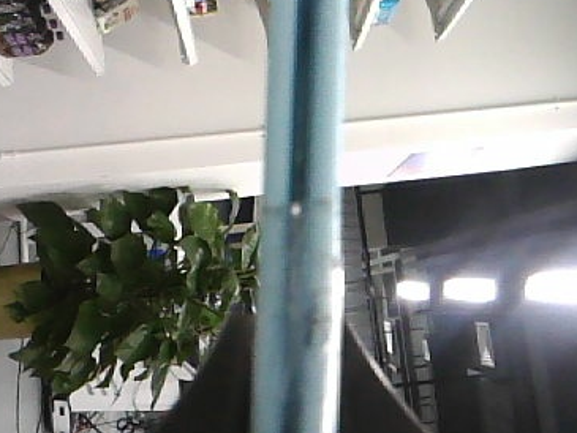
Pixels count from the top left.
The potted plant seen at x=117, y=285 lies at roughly 2.9 meters from the camera.
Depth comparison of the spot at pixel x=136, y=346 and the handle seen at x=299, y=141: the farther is the spot at pixel x=136, y=346.
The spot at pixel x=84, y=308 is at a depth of 2.8 meters.
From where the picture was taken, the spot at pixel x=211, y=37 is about 2.7 meters away.
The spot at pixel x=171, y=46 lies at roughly 2.7 meters from the camera.
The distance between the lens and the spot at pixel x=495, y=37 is 2.8 meters.
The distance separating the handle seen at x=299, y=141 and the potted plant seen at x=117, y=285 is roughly 2.9 meters.
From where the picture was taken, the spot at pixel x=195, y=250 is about 2.9 meters away.
